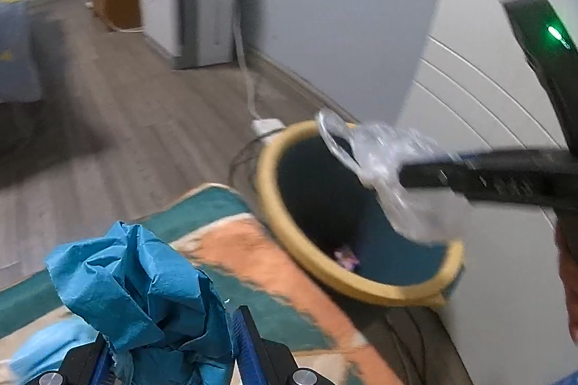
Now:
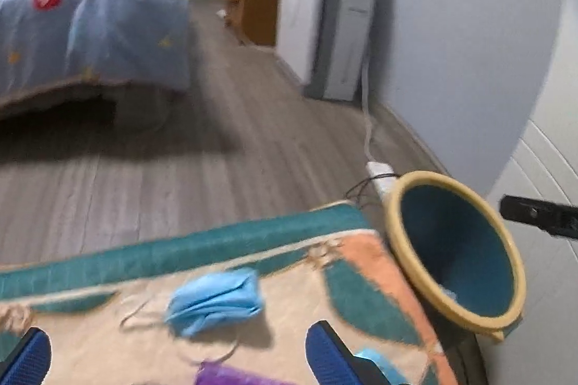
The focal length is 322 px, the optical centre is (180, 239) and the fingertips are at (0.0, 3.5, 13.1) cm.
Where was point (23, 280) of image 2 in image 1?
out of view
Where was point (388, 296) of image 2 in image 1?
[274, 294]
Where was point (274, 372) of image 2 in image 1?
out of view
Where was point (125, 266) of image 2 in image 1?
out of view
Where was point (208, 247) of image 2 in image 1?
[43, 291]
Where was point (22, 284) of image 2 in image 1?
out of view
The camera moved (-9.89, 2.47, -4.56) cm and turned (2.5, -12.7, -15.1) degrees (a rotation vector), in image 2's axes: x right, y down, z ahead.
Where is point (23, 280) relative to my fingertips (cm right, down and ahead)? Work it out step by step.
In image 1: out of view, so can't triangulate
Estimated depth ~ 30.9 cm
Right of the camera ~ -16.5 cm
Down from the camera ~ 4.4 cm
Offset = (right, down, depth) - fingertips = (-16.5, 4.4, 30.9) - (0.0, 3.5, 13.1) = (-16.5, 0.9, 17.8) cm
Between the fingers? no
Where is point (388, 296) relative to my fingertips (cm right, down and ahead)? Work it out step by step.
In image 1: (274, 294)
Lens distortion: too large to triangulate
Estimated depth ~ 28.2 cm
Right of the camera ~ 21.8 cm
Down from the camera ~ 6.0 cm
Offset = (right, down, depth) - fingertips = (21.8, 6.0, 28.2) - (0.0, 3.5, 13.1) = (21.8, 2.5, 15.1) cm
Between the fingers? no
